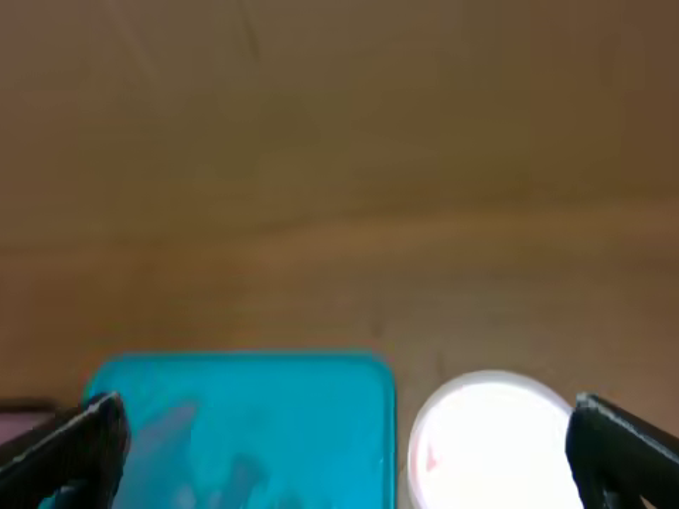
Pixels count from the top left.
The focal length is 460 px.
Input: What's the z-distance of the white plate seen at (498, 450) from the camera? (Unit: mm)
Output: 479 mm
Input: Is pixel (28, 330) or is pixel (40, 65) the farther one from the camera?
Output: pixel (28, 330)
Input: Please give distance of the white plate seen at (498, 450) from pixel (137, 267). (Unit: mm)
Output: 599 mm
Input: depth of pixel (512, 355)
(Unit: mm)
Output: 541 mm
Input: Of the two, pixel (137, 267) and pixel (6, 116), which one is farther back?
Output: pixel (137, 267)
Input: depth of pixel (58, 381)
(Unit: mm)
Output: 654 mm
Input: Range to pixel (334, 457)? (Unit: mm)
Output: 513 mm
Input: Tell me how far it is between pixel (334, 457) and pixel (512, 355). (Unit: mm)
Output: 238 mm
